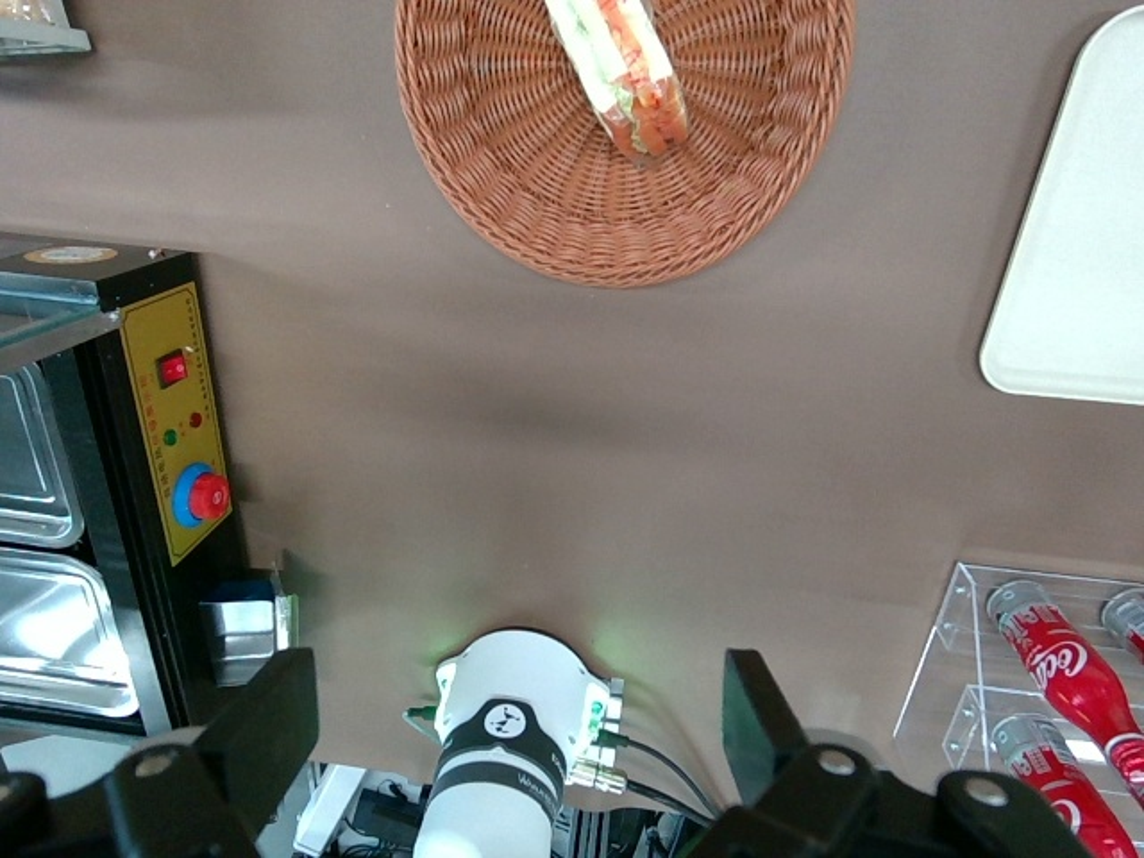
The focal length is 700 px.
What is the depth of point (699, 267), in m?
0.498
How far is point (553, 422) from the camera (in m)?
0.622
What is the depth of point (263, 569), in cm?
73.1
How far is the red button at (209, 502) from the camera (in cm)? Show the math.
Physical size ≈ 4.0 cm
Edges: (209, 474), (209, 519)
Apparent size = 519 - 474 = 45 px
Distance from the camera = focal length × physical size / apparent size = 700 × 4.0 / 45 = 62.2 cm
